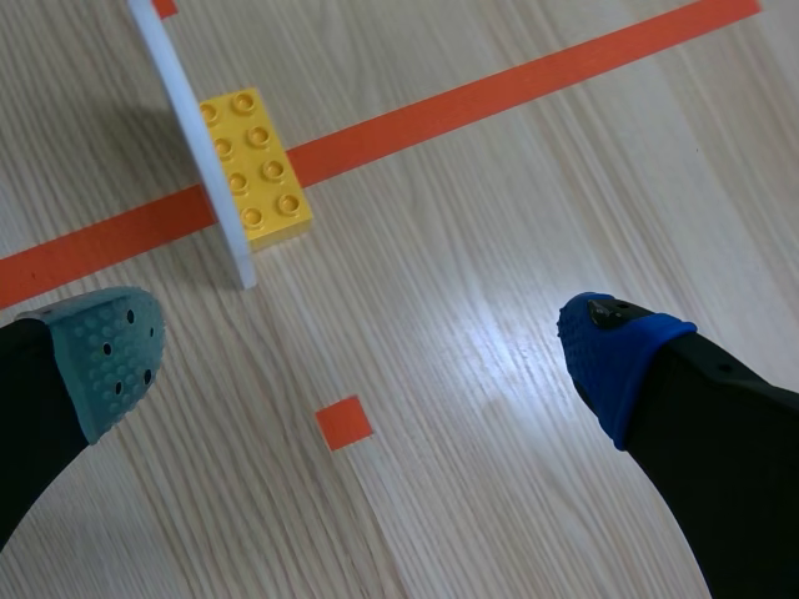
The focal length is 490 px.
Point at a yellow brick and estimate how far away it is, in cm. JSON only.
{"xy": [259, 164], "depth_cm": 20.5}
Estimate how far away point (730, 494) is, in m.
0.07
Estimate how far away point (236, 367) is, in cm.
21.5
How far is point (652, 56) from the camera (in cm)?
27.5
